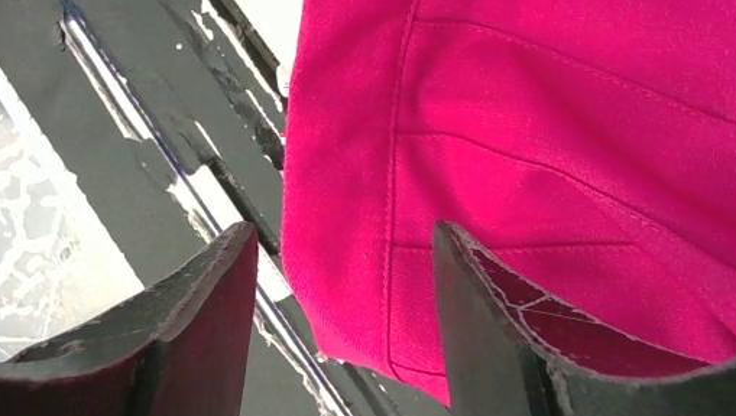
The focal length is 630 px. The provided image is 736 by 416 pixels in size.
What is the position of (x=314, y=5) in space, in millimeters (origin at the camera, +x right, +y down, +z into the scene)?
(-16, -61, 183)

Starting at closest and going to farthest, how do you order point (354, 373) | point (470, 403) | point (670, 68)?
1. point (470, 403)
2. point (670, 68)
3. point (354, 373)

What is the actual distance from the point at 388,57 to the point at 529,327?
135 mm

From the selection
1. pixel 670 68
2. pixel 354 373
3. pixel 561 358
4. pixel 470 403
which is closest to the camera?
pixel 561 358

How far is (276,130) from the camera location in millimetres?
265

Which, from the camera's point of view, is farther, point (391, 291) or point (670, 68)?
point (391, 291)

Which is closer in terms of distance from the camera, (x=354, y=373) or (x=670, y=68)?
(x=670, y=68)

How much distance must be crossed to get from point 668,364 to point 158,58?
25.7 cm

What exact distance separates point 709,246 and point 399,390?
0.144 m

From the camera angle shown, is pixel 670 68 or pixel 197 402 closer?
pixel 197 402

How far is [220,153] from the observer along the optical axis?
276mm

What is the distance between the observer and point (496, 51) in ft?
0.664

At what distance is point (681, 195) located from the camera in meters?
0.176

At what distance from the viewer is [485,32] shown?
204 mm

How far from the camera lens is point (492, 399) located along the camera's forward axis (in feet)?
0.293

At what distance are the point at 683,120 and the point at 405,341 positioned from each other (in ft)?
0.369

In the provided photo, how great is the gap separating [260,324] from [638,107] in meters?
0.179

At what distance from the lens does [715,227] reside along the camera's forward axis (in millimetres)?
170

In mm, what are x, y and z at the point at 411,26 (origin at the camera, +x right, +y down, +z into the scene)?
(14, -59, 200)

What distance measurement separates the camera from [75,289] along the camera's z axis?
31.7cm

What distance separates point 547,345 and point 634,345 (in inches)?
0.42

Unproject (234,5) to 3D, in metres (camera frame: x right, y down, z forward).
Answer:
(-0.057, -0.087, 0.260)

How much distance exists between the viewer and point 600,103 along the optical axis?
7.49 inches
